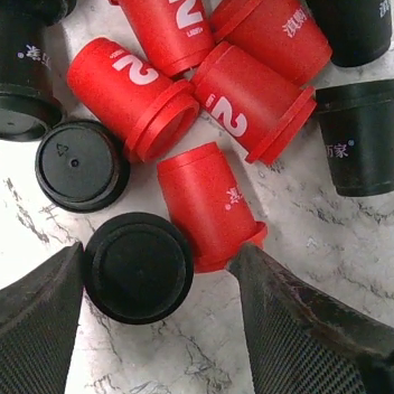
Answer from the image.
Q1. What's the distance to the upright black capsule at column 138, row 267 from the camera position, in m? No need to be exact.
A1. 0.14 meters

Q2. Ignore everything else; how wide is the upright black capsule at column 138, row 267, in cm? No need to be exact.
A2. 3 centimeters

